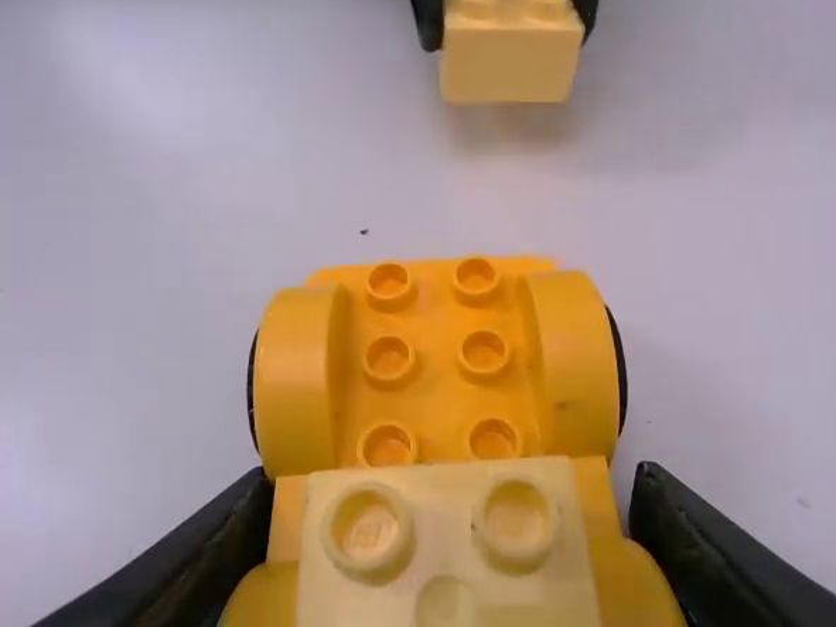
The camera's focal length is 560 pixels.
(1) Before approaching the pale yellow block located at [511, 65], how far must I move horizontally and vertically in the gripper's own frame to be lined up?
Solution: Right by 13 millimetres, up by 64 millimetres
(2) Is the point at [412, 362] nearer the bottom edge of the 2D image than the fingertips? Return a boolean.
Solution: False
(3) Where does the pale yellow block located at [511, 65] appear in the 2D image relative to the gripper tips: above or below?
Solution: Above
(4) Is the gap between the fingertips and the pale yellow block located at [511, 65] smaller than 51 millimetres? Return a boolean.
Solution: False
